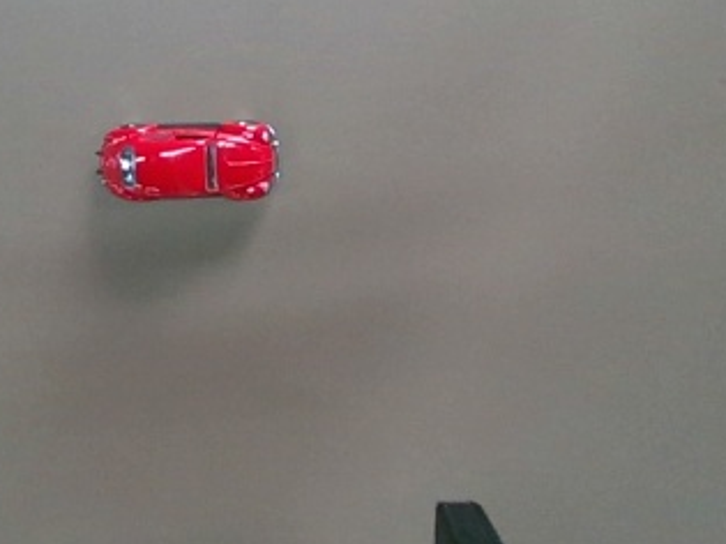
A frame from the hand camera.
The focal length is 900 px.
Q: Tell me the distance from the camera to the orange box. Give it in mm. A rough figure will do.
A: orange box not found
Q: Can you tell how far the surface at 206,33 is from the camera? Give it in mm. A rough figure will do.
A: 527 millimetres
